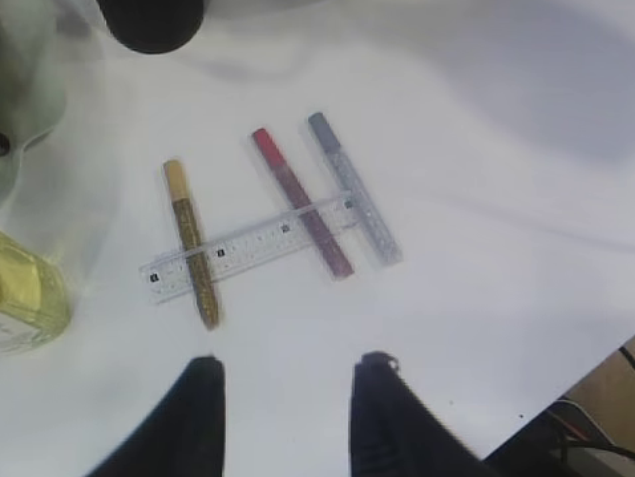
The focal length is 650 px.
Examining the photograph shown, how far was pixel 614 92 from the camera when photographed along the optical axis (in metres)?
0.529

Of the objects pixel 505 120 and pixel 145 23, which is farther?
pixel 505 120

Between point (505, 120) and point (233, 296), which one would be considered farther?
point (505, 120)

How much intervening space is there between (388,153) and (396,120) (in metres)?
0.029

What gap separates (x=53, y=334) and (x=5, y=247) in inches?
3.87

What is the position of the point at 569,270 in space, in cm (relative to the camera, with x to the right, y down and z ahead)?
(18.2, 2.3, 49.1)

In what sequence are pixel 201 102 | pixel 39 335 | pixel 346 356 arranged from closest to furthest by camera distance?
pixel 39 335, pixel 346 356, pixel 201 102

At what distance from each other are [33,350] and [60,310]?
40mm

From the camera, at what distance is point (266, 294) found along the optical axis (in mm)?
472

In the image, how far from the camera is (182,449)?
8.5cm

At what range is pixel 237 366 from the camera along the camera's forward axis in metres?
0.458

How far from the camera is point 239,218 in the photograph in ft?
1.590

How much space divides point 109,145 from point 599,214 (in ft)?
1.222

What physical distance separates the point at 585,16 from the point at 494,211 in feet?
0.610

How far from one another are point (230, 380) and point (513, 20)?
0.362 metres

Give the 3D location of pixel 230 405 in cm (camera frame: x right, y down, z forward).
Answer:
(-6.0, 11.6, 45.2)

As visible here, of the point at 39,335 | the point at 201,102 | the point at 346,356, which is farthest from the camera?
the point at 201,102

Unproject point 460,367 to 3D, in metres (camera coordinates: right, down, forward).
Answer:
(0.100, 0.090, 0.469)

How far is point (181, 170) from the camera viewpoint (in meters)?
0.485

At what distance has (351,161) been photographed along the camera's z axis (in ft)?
1.643

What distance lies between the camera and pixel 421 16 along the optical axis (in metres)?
0.536

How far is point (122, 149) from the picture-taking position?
493 millimetres

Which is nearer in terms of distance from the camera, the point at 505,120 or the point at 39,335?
the point at 39,335
